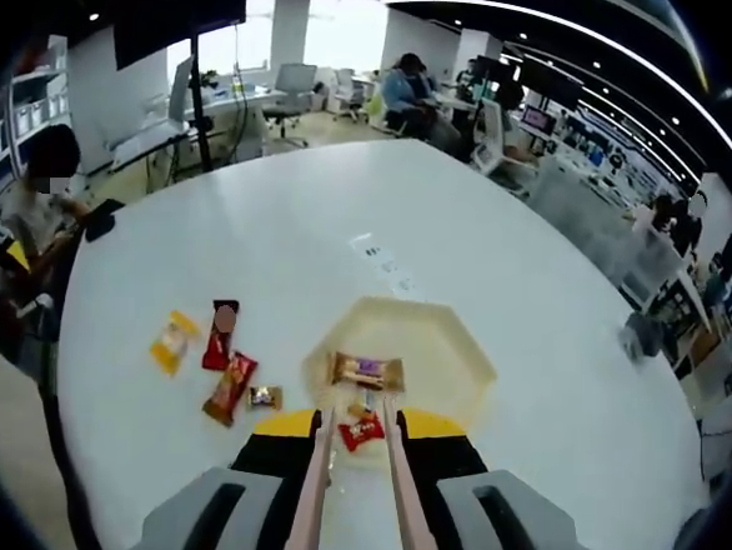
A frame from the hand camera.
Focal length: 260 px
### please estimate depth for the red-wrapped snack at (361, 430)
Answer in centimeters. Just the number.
22.7

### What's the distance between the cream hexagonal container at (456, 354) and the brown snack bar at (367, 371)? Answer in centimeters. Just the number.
12.0

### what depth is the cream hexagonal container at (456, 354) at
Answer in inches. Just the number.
12.1

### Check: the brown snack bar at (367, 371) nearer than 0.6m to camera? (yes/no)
yes

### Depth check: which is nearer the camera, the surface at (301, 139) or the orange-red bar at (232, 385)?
orange-red bar at (232, 385)

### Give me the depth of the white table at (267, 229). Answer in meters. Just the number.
0.443

